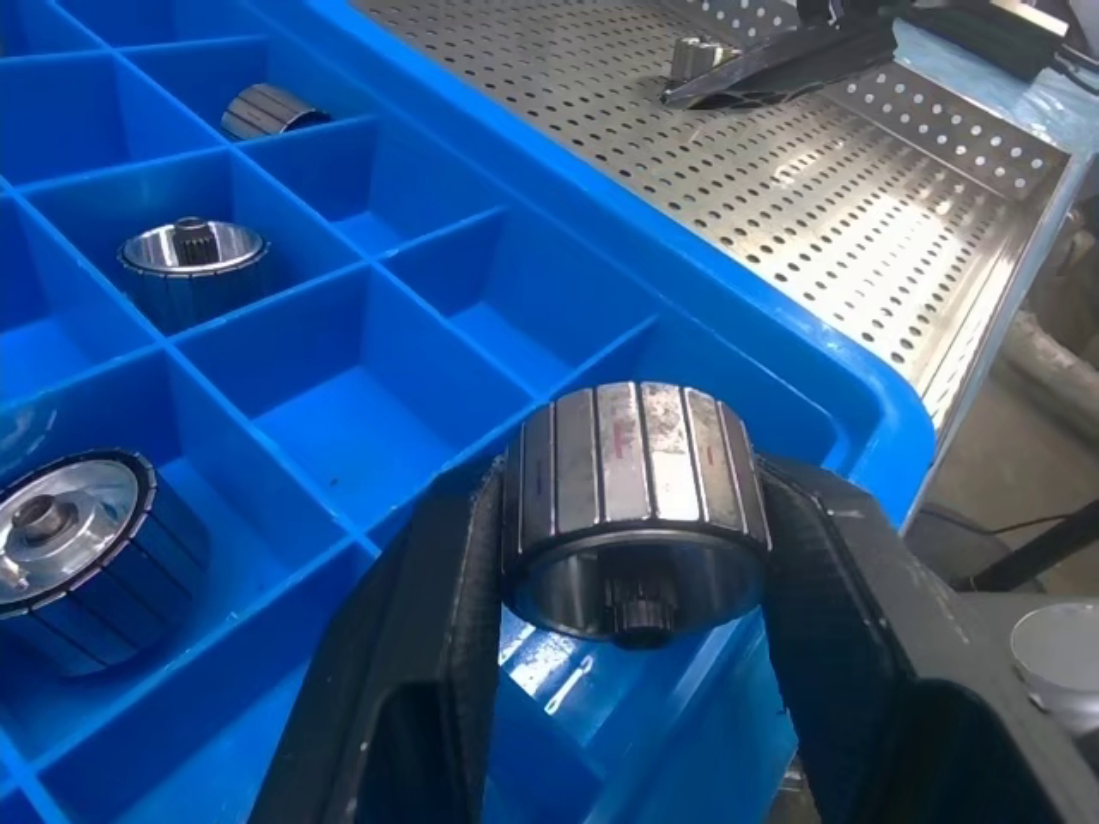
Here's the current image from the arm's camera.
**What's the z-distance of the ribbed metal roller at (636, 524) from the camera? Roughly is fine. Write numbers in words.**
Seventy-seven millimetres

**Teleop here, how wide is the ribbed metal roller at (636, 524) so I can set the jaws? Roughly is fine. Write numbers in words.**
Thirty-two millimetres

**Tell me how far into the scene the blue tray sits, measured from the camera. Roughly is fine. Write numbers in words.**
Two hundred two millimetres

